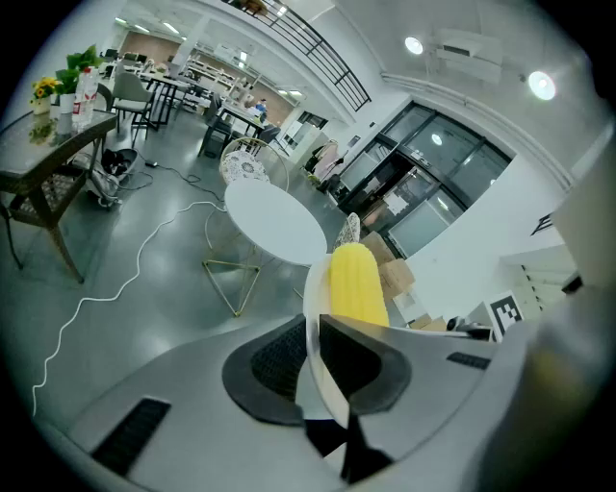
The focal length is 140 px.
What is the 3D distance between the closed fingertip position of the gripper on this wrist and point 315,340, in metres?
0.024

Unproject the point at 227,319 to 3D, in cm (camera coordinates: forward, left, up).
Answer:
(74.0, 48.9, -44.1)

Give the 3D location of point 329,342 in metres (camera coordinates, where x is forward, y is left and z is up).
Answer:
(0.093, -0.014, -0.070)

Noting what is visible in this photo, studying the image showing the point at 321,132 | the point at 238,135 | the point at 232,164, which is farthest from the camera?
the point at 321,132

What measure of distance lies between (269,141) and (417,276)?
12.881 ft

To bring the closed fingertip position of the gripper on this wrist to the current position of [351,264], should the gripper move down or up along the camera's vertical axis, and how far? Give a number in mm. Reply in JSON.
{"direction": "up", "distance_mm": 35}

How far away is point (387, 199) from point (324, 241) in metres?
3.819

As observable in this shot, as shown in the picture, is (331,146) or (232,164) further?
(331,146)

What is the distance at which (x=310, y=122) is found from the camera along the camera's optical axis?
16.105 feet

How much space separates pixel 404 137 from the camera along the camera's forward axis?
10.845 feet

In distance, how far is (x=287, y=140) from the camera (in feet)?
17.488

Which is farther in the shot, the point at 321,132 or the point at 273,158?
the point at 321,132

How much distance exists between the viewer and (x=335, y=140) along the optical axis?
4332 millimetres

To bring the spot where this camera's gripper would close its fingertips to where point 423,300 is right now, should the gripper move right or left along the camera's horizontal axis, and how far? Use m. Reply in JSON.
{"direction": "right", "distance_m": 2.399}

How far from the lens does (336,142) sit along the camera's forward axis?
411.0cm

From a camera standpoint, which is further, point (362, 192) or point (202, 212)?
point (362, 192)

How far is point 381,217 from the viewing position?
12.305 feet

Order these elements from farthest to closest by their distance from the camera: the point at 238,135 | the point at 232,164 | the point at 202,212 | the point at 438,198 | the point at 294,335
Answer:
the point at 438,198
the point at 238,135
the point at 202,212
the point at 232,164
the point at 294,335

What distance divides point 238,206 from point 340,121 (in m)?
6.213

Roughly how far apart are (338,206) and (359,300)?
4615mm

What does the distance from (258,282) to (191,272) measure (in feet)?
1.563

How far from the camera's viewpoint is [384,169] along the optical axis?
12.549 ft

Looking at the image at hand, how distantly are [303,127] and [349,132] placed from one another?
6.613ft

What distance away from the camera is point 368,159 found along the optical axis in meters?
4.048

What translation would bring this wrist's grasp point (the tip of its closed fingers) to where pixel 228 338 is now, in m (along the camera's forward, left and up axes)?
(-0.043, 0.053, 0.001)

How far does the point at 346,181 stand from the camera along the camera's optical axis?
175.44 inches

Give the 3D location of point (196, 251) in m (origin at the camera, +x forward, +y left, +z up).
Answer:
(0.861, 0.786, -0.043)
